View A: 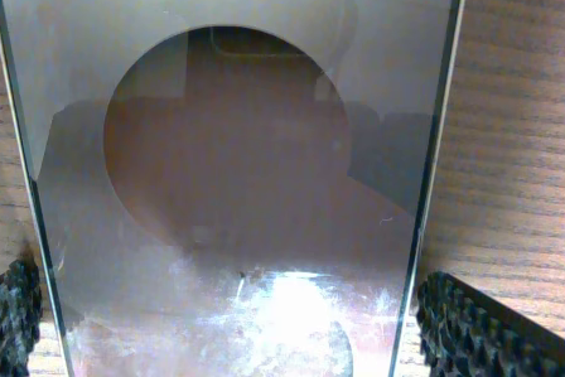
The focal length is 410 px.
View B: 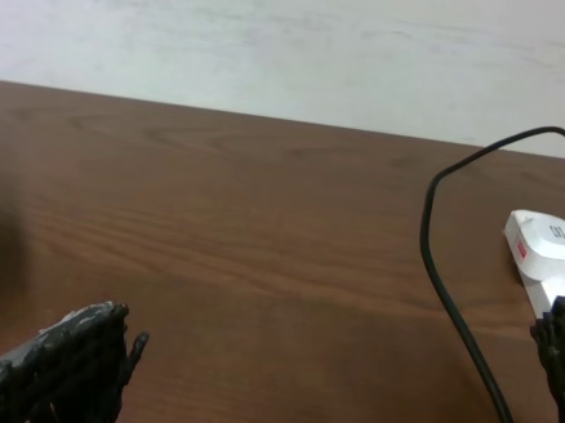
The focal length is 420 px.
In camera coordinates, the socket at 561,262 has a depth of 317 mm.
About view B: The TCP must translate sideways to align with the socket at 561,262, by 179 mm to the right.
